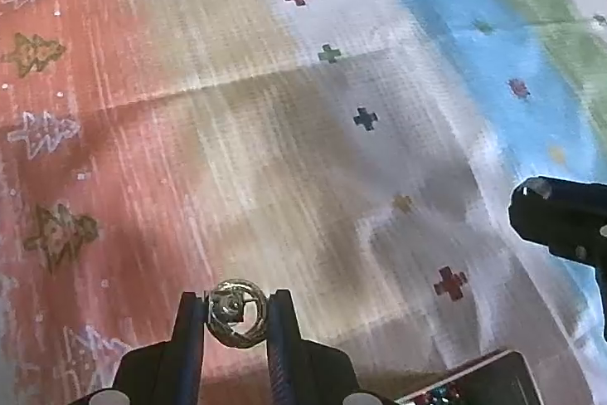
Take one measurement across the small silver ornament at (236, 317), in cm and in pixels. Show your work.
Physical size ~ 1.7 cm
Opposite edges: (236, 280), (236, 348)
Size in the image = 348 - 280 = 68 px
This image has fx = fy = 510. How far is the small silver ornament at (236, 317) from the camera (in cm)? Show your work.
Depth = focal length * physical size / size in the image = 510 * 1.7 / 68 = 12.8 cm
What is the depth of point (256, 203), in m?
0.28
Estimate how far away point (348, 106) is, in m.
0.31
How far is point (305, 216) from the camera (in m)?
0.27
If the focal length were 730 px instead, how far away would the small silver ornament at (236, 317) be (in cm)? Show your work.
Depth = focal length * physical size / size in the image = 730 * 1.7 / 68 = 18.2 cm
